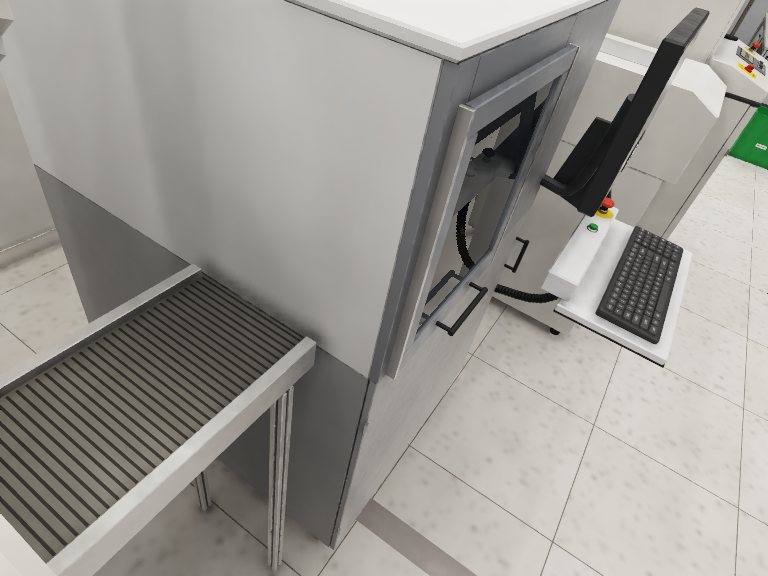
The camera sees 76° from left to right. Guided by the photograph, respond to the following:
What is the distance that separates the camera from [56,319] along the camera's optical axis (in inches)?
77.52

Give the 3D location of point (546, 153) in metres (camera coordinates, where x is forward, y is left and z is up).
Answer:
(1.233, -0.411, 0.340)

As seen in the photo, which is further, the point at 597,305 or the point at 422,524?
the point at 422,524

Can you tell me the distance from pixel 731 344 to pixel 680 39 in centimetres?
236.5

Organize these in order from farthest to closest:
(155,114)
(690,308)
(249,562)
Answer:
(690,308)
(249,562)
(155,114)

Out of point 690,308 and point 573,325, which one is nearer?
point 573,325

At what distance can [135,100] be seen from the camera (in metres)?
0.847

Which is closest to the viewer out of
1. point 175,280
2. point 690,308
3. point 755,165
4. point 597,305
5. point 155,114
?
point 155,114

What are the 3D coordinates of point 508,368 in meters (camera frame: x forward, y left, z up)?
(2.179, -0.556, -0.360)

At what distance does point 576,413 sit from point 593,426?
0.080 meters

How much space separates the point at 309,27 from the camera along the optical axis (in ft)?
1.926

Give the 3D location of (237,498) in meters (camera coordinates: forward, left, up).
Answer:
(1.571, 0.472, -0.678)

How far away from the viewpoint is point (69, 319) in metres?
1.980

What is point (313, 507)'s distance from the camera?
133.2 centimetres

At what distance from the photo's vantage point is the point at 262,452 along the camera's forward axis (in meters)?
1.333

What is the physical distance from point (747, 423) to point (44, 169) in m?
2.783

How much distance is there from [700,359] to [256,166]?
8.214 feet

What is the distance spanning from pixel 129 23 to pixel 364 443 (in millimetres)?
874

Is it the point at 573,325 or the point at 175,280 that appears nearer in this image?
the point at 175,280

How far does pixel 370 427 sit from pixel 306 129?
62.4 centimetres

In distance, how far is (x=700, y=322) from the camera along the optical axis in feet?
8.725

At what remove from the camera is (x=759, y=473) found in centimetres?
198.4

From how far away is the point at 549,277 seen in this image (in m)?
1.066
